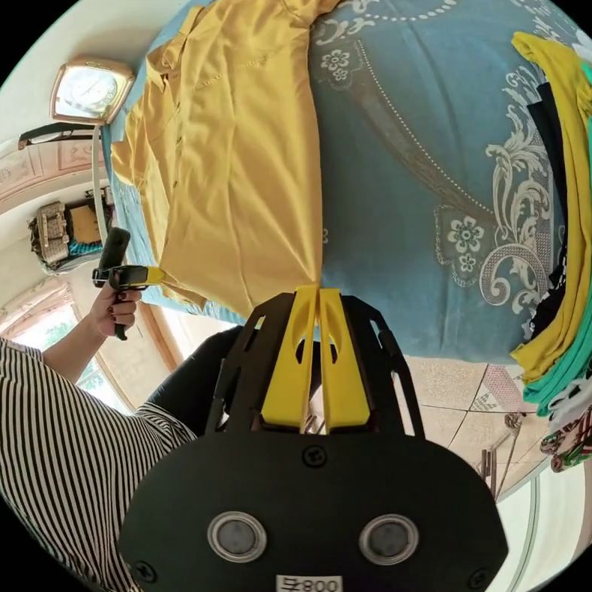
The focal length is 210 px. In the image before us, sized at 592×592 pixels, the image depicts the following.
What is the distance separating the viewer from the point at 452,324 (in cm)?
19.0

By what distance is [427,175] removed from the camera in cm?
15.7

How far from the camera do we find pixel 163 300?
24.98 inches

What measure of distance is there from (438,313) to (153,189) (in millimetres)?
643

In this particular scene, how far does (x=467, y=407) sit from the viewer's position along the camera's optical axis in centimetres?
73.0

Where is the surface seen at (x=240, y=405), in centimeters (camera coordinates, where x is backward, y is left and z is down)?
(-6.3, 1.9, 3.6)

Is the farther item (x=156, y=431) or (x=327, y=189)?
(x=156, y=431)

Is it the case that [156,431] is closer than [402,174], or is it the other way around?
[402,174]

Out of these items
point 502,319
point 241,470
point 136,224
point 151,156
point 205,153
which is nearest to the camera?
point 241,470

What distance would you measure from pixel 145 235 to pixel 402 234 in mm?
703

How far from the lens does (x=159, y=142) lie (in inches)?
14.05

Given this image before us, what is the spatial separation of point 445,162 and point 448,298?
0.456ft

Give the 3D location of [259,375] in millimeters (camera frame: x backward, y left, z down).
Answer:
(-72, 13, 28)

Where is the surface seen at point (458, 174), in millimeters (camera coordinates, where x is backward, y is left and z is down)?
(-139, -151, -116)

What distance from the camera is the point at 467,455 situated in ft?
2.669

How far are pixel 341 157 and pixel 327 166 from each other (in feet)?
0.063

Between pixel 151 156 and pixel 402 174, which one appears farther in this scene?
pixel 151 156

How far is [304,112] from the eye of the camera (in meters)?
0.173

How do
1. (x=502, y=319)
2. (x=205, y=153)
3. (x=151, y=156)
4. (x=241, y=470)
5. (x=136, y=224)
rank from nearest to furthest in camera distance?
(x=241, y=470)
(x=502, y=319)
(x=205, y=153)
(x=151, y=156)
(x=136, y=224)

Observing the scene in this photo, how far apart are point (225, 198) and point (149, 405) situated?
478mm

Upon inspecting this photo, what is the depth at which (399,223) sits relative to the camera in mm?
190

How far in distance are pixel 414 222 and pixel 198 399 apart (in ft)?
1.703

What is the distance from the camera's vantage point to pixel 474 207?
5.60 inches
